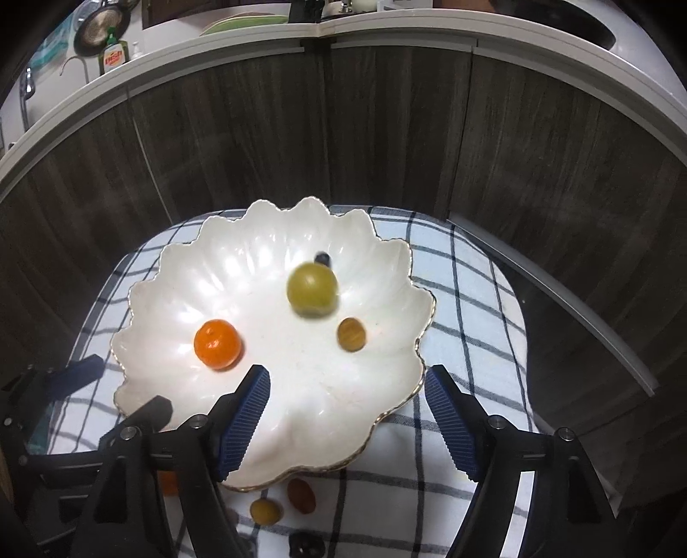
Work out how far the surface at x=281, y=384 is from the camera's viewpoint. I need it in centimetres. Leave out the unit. 21.5
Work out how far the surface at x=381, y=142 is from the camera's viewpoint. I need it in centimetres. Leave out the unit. 50.0
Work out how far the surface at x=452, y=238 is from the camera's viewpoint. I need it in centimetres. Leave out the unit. 33.4
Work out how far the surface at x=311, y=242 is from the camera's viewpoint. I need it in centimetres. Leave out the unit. 28.9
